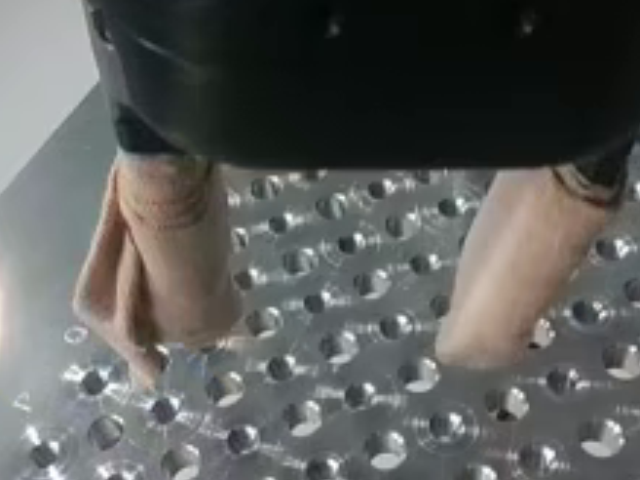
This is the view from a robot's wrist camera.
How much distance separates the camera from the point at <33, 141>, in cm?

About 26.8cm.

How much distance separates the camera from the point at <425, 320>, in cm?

About 21.1cm.

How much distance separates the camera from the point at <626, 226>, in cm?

About 22.2cm.

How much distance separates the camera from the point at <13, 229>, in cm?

About 24.4cm.

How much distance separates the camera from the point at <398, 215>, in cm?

About 23.3cm.

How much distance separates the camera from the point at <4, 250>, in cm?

About 24.0cm.

